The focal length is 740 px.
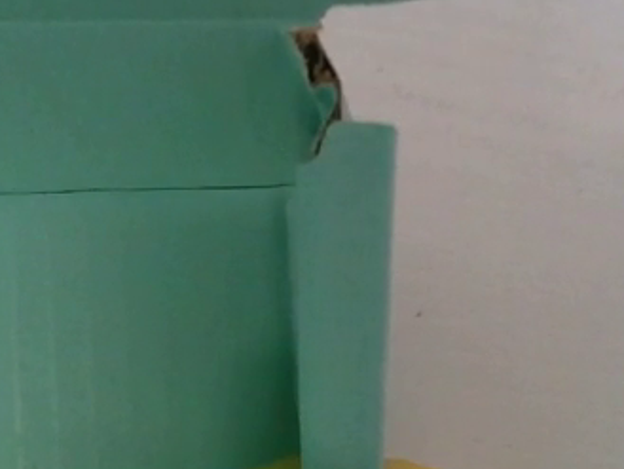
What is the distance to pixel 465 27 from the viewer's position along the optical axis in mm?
112

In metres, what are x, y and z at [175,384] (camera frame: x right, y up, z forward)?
(-0.020, -0.022, 0.109)

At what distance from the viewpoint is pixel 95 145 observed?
113 millimetres

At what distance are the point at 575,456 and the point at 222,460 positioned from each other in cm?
5.1

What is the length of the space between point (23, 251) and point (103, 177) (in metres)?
0.016

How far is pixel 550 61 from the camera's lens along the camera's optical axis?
11.1 cm

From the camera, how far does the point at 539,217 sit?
10.9 cm

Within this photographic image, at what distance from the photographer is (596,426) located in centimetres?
10.6

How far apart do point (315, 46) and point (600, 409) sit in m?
0.069

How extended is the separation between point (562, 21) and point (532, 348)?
50 mm

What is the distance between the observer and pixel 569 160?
0.109 metres

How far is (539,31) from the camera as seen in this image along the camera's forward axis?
111 millimetres

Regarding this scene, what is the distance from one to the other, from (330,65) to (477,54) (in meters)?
0.022

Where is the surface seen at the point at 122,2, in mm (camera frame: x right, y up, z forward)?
(-29, 36, 115)

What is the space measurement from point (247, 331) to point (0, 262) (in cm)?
3.8

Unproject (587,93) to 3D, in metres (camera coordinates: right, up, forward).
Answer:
(0.042, 0.021, 0.110)

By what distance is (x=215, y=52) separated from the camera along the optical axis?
0.372 feet

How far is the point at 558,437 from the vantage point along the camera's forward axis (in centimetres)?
10.6
